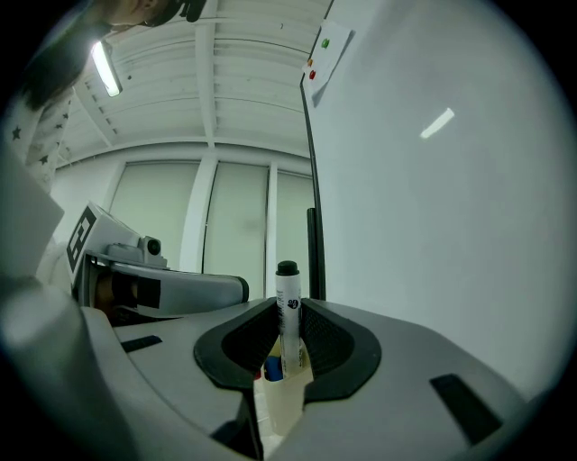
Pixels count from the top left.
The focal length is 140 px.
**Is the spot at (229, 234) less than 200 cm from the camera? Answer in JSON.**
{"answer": true}

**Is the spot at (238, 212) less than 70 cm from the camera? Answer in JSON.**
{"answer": false}

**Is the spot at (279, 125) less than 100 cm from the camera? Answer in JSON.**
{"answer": false}

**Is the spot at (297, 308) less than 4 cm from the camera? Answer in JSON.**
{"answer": false}

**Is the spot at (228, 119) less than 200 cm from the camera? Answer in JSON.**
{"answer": true}

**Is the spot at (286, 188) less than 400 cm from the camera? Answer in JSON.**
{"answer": true}

